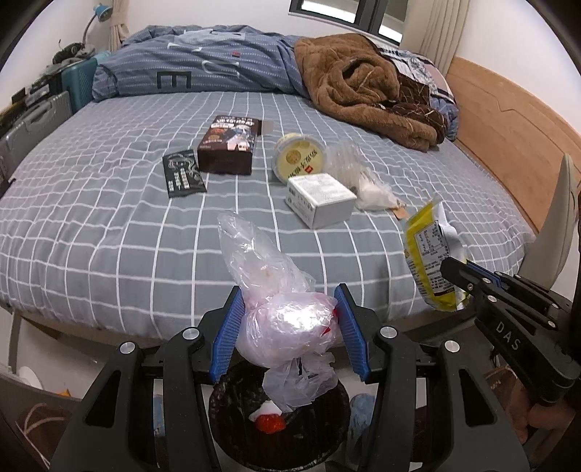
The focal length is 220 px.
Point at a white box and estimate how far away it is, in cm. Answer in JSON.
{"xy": [320, 200], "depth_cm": 26.7}
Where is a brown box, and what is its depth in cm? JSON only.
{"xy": [229, 145], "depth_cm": 32.2}
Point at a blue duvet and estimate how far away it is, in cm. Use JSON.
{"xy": [200, 69], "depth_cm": 64.1}
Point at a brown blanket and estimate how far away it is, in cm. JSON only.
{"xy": [363, 84], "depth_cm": 65.7}
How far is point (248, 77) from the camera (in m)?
0.71
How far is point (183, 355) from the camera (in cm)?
6.1
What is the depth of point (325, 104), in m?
0.69
